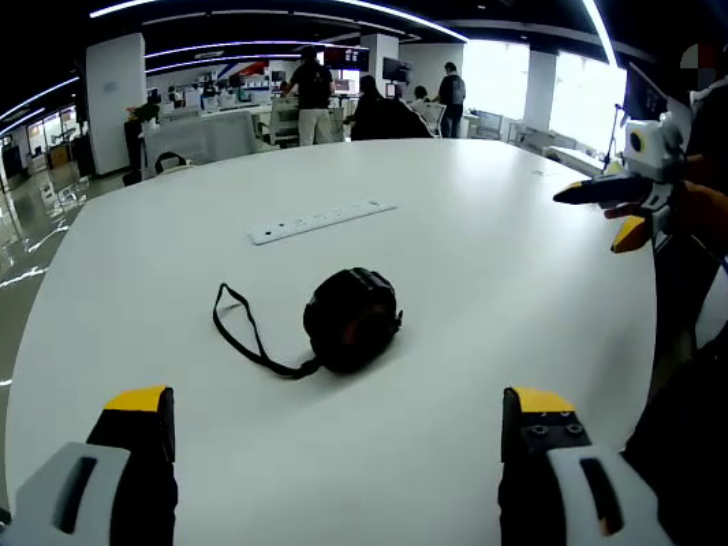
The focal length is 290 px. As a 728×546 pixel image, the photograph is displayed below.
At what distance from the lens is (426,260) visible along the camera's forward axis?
43.4 centimetres

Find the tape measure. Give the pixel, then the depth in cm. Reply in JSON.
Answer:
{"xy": [353, 320], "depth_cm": 23.6}

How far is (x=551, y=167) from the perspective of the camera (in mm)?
1258

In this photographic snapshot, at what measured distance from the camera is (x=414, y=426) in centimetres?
22.5

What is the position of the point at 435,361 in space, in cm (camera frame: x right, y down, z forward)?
(7.4, 9.2, 28.4)

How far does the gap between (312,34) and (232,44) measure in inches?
70.87

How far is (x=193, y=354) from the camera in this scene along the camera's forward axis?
26.0 cm

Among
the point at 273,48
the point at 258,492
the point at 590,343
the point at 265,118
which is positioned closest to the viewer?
the point at 258,492

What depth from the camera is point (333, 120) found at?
2.716 m

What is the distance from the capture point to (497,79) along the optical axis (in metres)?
4.278

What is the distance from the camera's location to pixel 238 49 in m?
4.429

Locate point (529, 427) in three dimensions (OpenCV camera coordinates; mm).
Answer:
(54, 51, 72)

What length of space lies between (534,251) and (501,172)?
0.608 metres

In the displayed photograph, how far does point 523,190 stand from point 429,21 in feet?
17.496

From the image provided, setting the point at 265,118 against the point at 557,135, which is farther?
the point at 557,135

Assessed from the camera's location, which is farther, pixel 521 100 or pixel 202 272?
pixel 521 100

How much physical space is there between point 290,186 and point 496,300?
1.702ft

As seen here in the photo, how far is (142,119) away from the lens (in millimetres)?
2123
